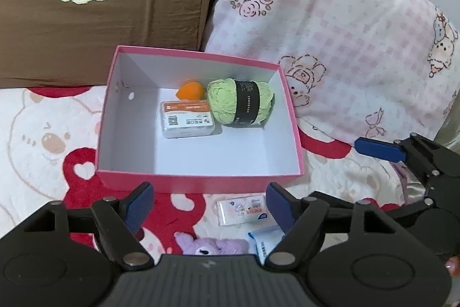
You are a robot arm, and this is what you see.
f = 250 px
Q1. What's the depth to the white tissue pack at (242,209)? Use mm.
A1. Approximately 377 mm.

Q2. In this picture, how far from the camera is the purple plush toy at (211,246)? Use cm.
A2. About 33.2 cm from the camera.

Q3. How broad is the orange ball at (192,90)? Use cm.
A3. I'd say 4.8 cm.

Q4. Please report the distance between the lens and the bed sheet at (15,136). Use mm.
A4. It's 348 mm away.

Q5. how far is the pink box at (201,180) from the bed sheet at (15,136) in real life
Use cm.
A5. Best guess: 33.5 cm.

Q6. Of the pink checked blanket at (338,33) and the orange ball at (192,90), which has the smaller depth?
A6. The pink checked blanket.

